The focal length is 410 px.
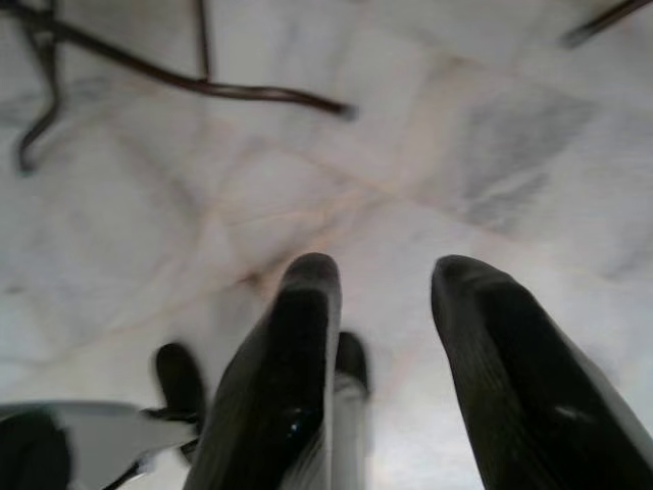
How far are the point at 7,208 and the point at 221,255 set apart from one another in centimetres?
50.5

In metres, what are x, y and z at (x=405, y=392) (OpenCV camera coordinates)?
(0.117, 0.223, 0.609)

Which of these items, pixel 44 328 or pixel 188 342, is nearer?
pixel 188 342

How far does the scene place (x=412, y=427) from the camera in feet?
1.969

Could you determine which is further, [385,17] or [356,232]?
[385,17]

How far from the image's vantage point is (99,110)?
83.3 cm

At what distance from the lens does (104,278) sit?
76.3 cm

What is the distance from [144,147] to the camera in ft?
2.644

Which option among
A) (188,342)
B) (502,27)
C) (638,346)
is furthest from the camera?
(502,27)

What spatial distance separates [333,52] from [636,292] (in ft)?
2.087

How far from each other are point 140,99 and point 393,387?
0.721 metres

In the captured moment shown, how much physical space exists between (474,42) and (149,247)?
708 millimetres

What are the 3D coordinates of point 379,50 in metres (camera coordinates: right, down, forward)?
(0.098, -0.358, 0.769)

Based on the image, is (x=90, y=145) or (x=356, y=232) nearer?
(x=356, y=232)

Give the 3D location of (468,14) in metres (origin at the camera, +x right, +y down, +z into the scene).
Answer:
(0.273, -0.435, 0.785)

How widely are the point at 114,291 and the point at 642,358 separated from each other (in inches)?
33.20

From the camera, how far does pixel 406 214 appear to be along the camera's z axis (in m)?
0.652

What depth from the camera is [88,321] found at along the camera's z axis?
748 mm

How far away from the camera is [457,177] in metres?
0.652

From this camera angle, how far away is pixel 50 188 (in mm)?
829

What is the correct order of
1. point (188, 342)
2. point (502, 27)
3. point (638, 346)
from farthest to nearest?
point (502, 27), point (188, 342), point (638, 346)

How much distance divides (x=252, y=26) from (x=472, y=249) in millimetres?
603

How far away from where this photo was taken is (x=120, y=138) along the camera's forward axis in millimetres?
819
